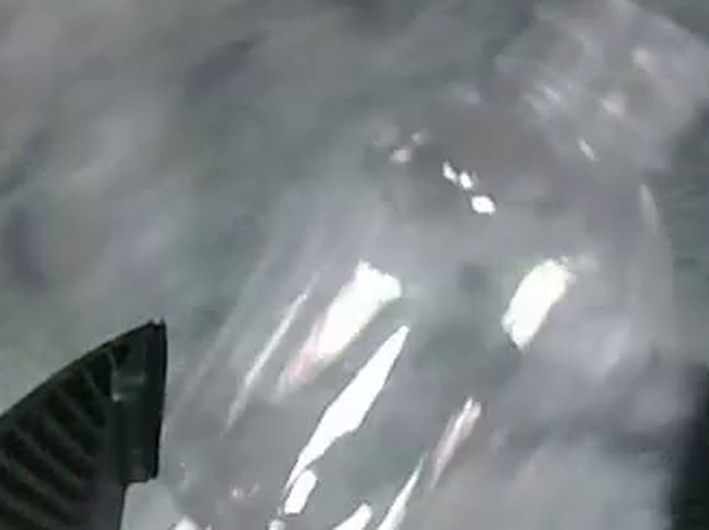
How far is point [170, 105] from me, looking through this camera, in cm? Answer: The depth of point [170, 105] is 13.4 cm.
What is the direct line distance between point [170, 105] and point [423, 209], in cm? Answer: The segment joining point [170, 105] and point [423, 209] has a length of 3.8 cm.
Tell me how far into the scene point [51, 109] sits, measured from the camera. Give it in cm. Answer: Measured from the camera, point [51, 109] is 13.7 cm away.
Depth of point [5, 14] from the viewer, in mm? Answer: From the lens, point [5, 14] is about 134 mm away.
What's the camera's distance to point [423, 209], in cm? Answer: Looking through the camera, point [423, 209] is about 13.3 cm away.
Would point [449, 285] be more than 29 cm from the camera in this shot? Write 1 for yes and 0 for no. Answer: 0
